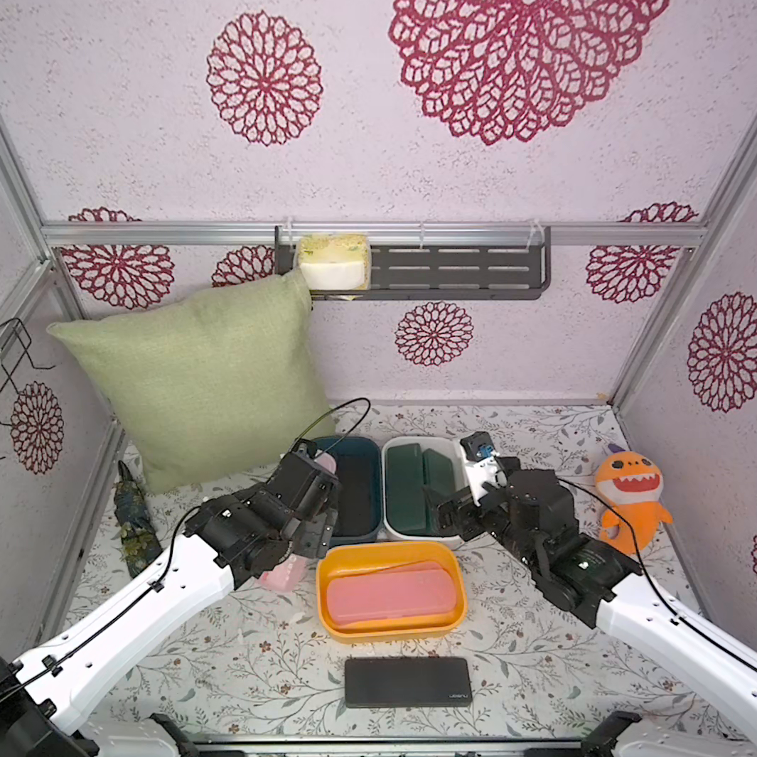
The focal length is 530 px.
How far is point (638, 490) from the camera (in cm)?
98.8
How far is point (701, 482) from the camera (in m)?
1.017
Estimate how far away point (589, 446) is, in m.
1.159
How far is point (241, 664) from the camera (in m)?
0.862
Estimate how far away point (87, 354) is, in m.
0.860
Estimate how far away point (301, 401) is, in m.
0.980
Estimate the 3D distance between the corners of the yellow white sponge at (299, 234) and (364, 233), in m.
0.115
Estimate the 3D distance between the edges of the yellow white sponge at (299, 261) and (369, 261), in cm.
12.3
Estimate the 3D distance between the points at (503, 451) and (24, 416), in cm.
94.4
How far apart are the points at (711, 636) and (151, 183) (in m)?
1.000
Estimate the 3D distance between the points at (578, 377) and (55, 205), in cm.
112.5
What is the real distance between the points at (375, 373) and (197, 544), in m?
0.809
